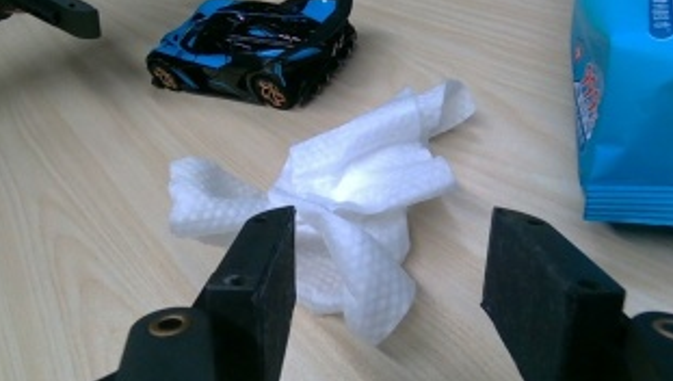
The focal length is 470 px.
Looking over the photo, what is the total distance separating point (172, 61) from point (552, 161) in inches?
8.51

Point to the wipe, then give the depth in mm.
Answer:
(342, 202), 176 mm

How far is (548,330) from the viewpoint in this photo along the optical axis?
7.4cm

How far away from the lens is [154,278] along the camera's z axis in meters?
0.204

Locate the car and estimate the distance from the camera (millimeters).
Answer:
(256, 48), 254 millimeters

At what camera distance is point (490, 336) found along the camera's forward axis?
14.4 centimetres

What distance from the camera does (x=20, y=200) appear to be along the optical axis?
0.908 feet

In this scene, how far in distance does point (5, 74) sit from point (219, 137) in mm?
281

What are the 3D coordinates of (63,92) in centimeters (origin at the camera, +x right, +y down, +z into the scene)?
(-20.2, -7.3, 35.3)

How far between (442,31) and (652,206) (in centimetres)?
15.7

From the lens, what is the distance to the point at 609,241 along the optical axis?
15.3 centimetres

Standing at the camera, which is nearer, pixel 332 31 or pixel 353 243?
pixel 353 243

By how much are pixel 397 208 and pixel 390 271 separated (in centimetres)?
2.7

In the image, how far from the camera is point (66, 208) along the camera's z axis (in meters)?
0.258

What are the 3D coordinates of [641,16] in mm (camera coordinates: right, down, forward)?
(86, -49, 131)

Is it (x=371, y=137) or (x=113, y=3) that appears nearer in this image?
(x=371, y=137)

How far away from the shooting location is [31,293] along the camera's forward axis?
222 mm

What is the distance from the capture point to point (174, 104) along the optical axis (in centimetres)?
29.3
